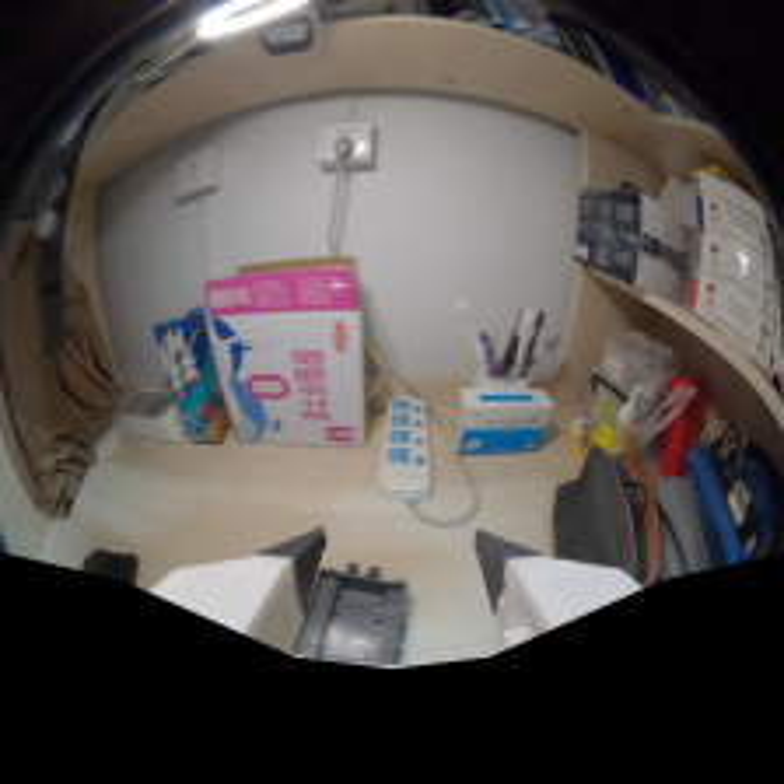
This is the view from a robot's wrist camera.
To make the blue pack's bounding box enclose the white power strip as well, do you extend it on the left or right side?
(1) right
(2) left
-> 1
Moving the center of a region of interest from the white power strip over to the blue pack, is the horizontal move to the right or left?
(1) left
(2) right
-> 1
